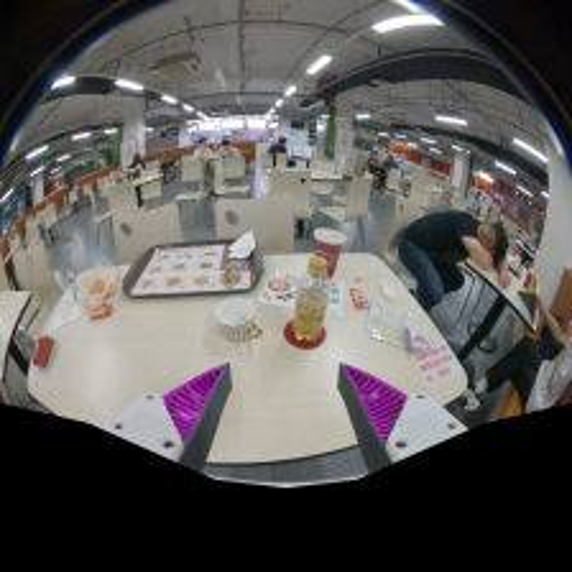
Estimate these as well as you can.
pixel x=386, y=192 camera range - 386 centimeters.
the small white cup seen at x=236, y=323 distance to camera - 41 centimeters.
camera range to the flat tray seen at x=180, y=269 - 62 centimeters.
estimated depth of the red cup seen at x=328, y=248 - 58 centimeters.
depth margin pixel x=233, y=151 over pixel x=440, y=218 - 298 centimeters.
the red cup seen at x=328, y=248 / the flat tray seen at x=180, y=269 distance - 44 centimeters.
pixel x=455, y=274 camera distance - 119 centimeters.
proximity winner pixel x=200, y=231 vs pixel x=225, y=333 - Pixel x=225, y=333.
